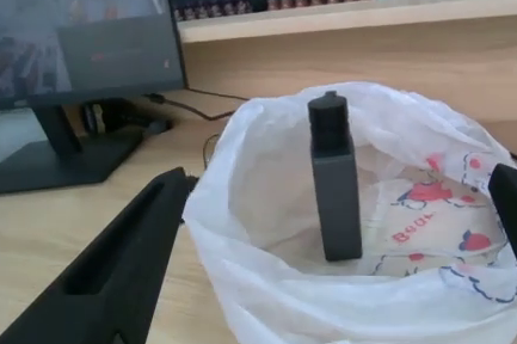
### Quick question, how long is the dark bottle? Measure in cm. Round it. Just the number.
14

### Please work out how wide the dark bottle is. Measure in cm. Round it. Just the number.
3

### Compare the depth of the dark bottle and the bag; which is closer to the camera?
bag

